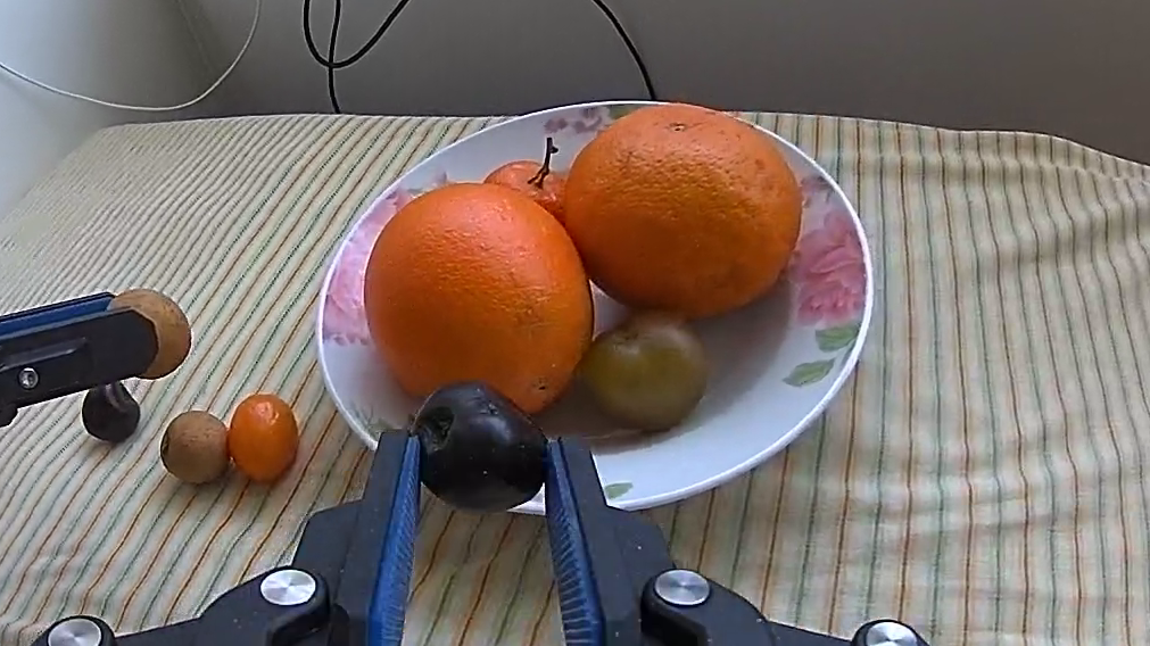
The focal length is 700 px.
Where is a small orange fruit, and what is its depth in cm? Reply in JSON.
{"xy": [681, 203], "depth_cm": 18.0}
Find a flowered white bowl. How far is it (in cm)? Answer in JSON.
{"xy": [783, 356], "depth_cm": 18.5}
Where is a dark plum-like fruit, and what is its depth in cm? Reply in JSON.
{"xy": [479, 444], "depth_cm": 11.8}
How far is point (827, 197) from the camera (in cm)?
20.9
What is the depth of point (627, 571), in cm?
8.2
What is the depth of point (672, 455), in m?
0.172
